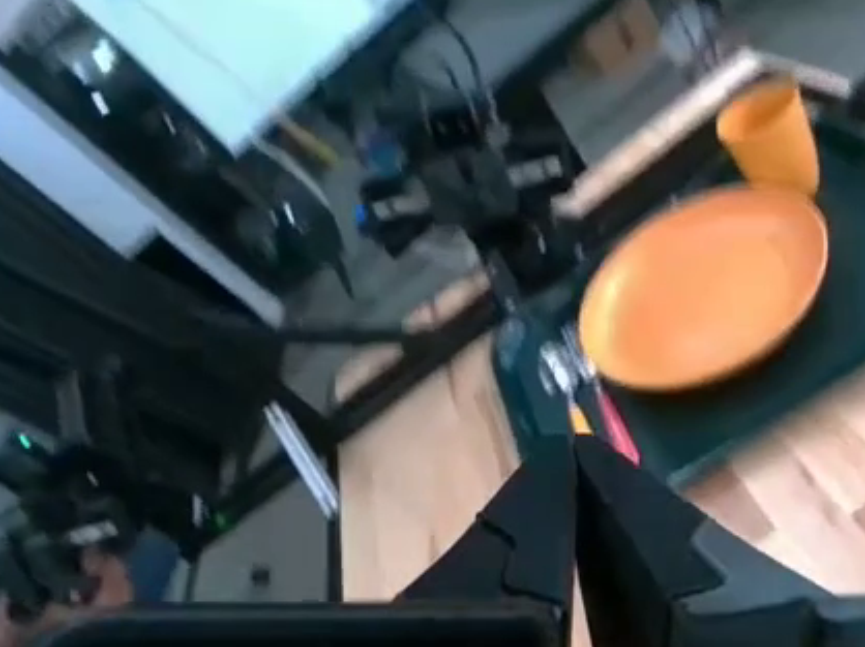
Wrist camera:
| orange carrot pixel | not in this picture |
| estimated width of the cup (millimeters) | 73 |
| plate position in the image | (704, 284) |
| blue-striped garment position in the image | no blue-striped garment in this image |
